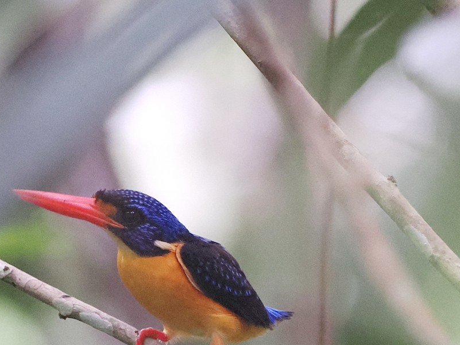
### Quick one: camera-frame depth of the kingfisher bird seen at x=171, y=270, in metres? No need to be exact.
0.31 metres

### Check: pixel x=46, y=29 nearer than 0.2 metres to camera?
No

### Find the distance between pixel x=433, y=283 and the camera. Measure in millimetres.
326 millimetres

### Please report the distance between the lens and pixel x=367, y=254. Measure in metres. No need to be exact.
0.33 metres

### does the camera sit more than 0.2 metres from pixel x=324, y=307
Yes

